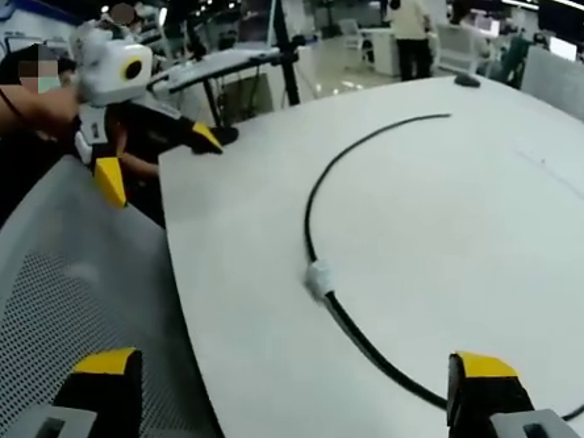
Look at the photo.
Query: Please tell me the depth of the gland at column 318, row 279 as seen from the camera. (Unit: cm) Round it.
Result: 24 centimeters
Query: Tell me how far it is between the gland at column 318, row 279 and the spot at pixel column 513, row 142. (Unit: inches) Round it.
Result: 19 inches
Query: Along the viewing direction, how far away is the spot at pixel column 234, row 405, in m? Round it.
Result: 0.17 meters
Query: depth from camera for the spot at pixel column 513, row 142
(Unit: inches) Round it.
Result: 16 inches
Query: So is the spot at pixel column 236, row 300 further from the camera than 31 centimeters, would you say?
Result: nope
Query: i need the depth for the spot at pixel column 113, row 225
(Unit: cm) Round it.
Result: 28 centimeters
